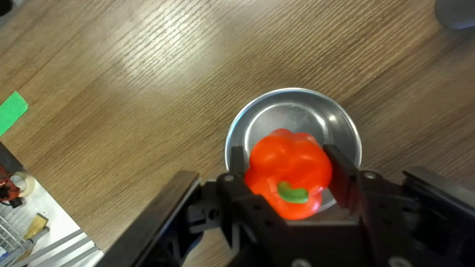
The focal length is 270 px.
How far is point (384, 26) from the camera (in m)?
0.260
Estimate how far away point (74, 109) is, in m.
0.305
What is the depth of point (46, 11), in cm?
28.7
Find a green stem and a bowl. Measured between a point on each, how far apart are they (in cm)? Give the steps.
Green stem: at (293, 195), depth ≈ 14.0 cm
Bowl: at (293, 113), depth ≈ 28.2 cm
Difference across the image ≈ 6.0 cm
Depth difference = 28.2 − 14.0 = 14.2 cm
Distance = √(difference across the image² + depth difference²) = √(6.0² + 14.2²) = 15.4 cm
